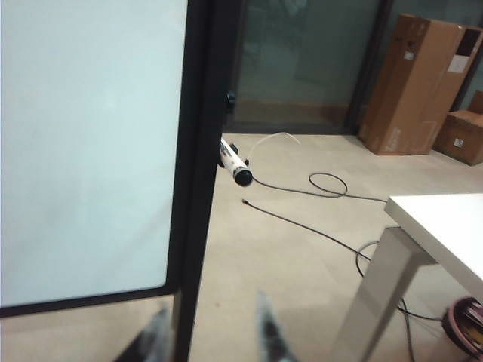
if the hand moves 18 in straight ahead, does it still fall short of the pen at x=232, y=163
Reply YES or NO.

NO

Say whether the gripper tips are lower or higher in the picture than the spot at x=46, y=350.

higher

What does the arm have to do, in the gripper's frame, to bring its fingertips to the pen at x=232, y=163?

0.2 in left, 2.3 in down, 7.7 in forward

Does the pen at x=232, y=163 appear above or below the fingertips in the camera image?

above

